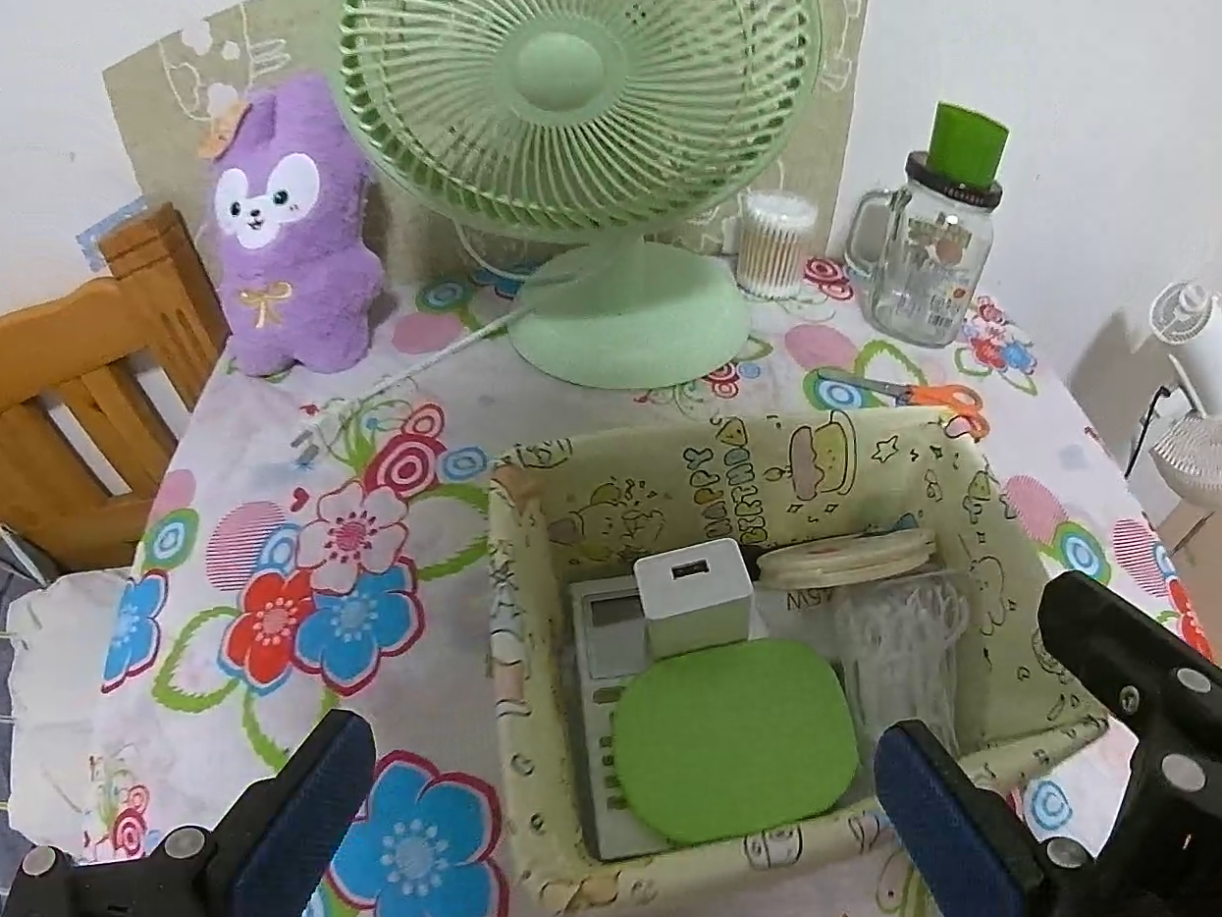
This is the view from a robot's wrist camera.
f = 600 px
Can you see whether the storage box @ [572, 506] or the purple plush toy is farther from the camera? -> the purple plush toy
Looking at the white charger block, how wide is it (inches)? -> 1.6in
